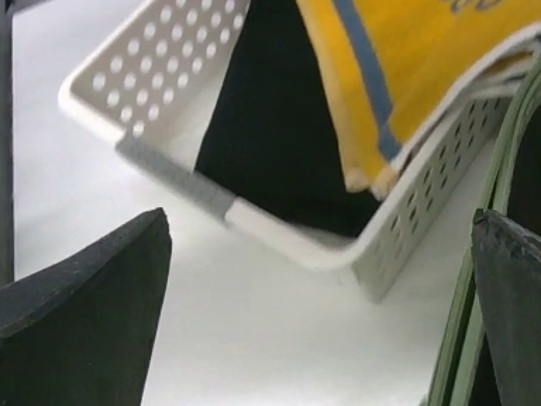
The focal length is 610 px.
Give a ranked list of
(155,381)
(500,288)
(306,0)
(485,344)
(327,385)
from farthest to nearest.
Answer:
(306,0), (155,381), (327,385), (485,344), (500,288)

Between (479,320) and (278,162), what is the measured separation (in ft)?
0.56

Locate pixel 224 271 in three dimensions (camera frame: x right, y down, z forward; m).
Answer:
(-0.025, 0.039, 0.362)

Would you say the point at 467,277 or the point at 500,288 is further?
the point at 467,277

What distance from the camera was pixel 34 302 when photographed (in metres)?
0.09

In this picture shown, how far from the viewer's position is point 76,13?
53.2 cm

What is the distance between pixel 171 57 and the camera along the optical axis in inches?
15.63

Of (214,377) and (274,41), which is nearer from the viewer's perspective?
(214,377)

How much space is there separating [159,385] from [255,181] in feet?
0.40

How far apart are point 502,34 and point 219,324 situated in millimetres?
212

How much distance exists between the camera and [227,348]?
0.34m

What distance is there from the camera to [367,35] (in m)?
0.35

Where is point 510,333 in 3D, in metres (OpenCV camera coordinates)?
(0.046, 0.025, 0.115)

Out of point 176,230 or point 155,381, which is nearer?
point 155,381

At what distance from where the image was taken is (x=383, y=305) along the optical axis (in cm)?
32.2

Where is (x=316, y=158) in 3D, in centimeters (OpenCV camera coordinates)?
(2.6, -2.4, 33.0)

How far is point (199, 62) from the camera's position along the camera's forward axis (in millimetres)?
416

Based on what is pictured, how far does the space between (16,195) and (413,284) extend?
28.6 centimetres

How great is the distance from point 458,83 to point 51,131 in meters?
0.32

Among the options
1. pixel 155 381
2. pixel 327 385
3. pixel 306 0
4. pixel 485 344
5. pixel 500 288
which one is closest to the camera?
pixel 500 288

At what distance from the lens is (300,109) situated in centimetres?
35.2

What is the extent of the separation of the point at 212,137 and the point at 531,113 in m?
0.19

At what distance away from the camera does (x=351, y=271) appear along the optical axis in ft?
0.84
